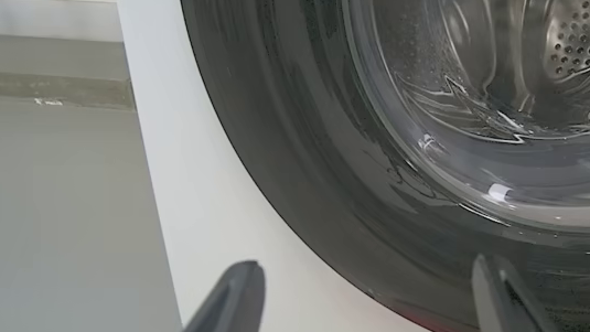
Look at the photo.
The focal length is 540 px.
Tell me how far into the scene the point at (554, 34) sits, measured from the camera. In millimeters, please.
The point at (554, 34) appears at a camera distance of 351 millimeters.
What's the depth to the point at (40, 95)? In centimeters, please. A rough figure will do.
Measured from the camera, the point at (40, 95) is 118 centimeters away.
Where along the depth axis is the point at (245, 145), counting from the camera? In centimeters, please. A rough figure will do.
Measured from the camera, the point at (245, 145) is 35 centimeters away.
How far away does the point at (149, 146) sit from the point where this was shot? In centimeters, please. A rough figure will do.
In this image, the depth of the point at (149, 146) is roughly 40 centimeters.
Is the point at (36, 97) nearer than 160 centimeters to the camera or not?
yes
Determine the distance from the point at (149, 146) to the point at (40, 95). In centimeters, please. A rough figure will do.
A straight line from the point at (149, 146) to the point at (40, 95) would be 88 centimeters long.
